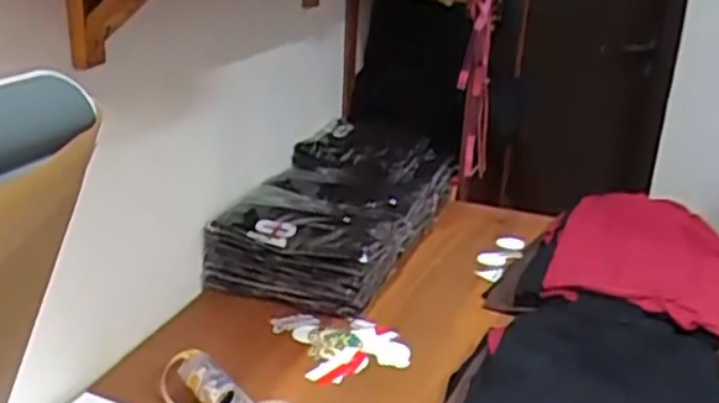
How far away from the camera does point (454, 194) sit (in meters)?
2.002

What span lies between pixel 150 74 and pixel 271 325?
0.462 metres

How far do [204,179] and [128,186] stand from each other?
0.445ft

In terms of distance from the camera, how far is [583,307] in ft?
4.630

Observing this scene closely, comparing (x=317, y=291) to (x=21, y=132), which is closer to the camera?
(x=21, y=132)

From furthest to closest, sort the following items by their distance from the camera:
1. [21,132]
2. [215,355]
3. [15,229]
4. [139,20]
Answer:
1. [215,355]
2. [139,20]
3. [21,132]
4. [15,229]

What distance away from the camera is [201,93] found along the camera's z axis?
1366 millimetres

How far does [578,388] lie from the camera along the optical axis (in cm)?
125.2

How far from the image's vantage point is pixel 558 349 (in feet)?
4.209

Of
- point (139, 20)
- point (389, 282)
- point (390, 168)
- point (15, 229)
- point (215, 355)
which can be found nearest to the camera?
point (15, 229)

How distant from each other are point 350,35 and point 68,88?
132.6 centimetres

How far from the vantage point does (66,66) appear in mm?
1065

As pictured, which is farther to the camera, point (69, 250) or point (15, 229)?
point (69, 250)

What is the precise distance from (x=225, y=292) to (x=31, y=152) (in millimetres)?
866

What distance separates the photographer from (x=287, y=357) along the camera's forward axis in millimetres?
1335

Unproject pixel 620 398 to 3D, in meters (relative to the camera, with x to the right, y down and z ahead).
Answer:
(0.395, 0.299, 1.264)

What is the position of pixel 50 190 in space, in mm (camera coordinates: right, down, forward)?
(-214, -7, 566)

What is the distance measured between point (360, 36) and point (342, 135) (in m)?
0.243

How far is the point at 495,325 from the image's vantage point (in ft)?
4.778

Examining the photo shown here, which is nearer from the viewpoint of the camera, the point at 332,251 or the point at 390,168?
the point at 332,251

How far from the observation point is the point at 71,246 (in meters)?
1.397

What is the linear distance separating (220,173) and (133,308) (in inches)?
11.30

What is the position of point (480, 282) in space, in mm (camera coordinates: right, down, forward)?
(238, 160, 1638)
